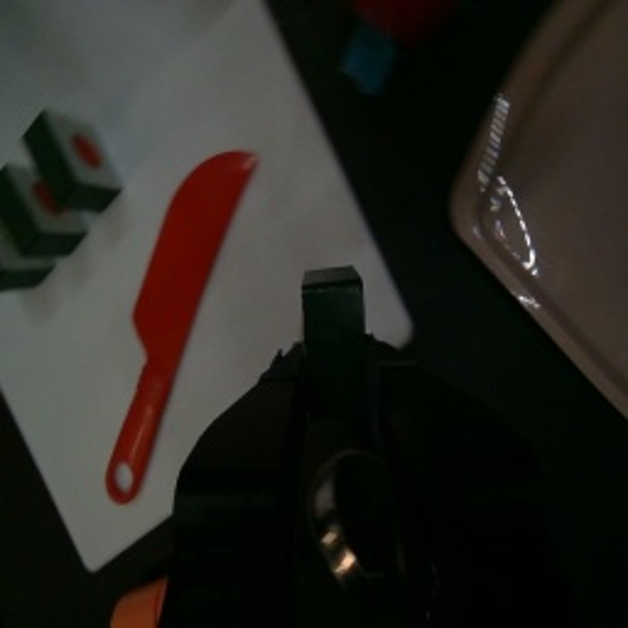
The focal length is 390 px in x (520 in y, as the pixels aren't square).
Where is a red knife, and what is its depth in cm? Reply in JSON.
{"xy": [182, 285], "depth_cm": 23.9}
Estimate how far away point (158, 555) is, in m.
0.264
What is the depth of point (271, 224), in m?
0.226
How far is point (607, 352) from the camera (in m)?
0.198
